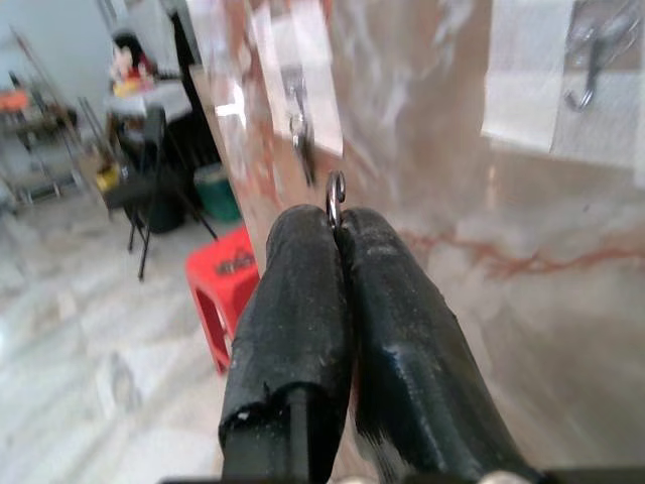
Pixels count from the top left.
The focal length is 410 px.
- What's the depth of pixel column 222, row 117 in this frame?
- 480 millimetres
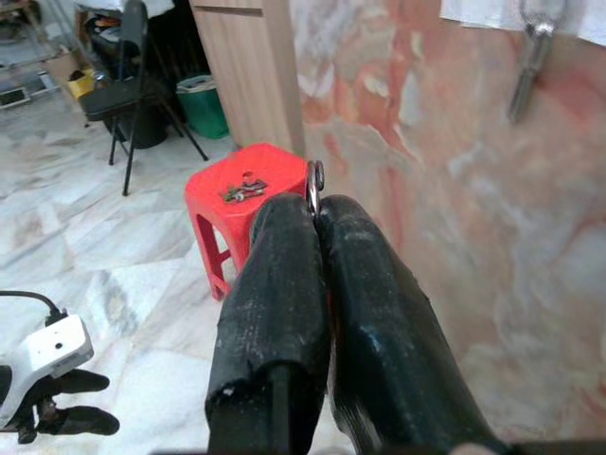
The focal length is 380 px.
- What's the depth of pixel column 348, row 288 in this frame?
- 62 millimetres
